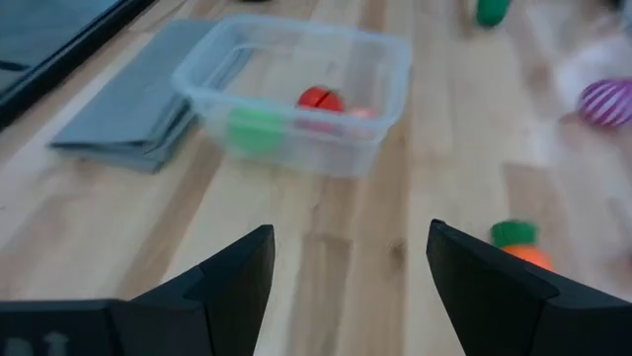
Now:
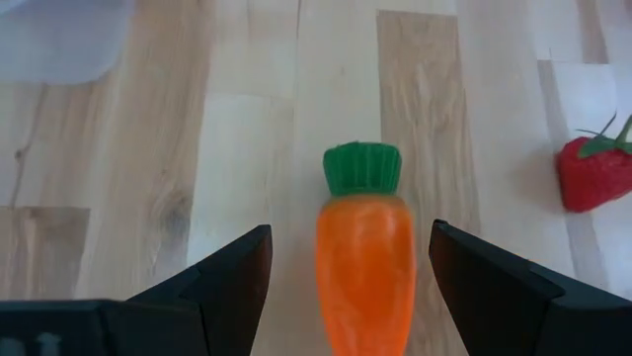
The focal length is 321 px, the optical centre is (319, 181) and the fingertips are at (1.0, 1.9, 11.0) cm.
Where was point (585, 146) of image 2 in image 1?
out of view
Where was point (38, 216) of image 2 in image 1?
[326, 240]
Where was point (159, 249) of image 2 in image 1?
[390, 273]
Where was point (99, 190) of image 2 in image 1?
[356, 231]
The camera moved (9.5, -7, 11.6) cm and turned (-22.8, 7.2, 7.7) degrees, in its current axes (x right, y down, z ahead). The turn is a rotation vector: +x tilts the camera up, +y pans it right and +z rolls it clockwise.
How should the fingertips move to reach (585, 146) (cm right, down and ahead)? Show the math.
In image 1: out of view, so can't triangulate
Depth ≈ 14.1 cm
Right of the camera ≈ 11.9 cm
Down from the camera ≈ -1.6 cm
From the fingertips = (right, down, depth) - fingertips = (11.9, -1.6, 14.1) - (1.0, 1.9, 11.0) = (10.9, -3.5, 3.1) cm
Is that point where the fingertips would close? no
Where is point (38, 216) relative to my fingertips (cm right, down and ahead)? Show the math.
In image 1: (326, 240)
Lens distortion: small
Without the rotation = (326, 240) rotated by (22.8, -7.2, -7.7) degrees = (284, 112)
Parallax in x = 284 - 38 = 246 px
Pixels from centre = 284 - 319 = -35 px
Depth = (focal length · move right - pixels from centre · move ahead) / parallax = (321 · 9.5 - (-35) · 11.6) / 246 = (3049.5 - (-406)) / 246 = 3455.5 / 246 = 14.0 cm
Right of the camera ≈ -12.4 cm
Down from the camera ≈ 1.5 cm
From the fingertips = (right, down, depth) - fingertips = (-12.4, 1.5, 14.0) - (1.0, 1.9, 11.0) = (-13.4, -0.4, 3.0) cm
Is that point where the fingertips would close? no
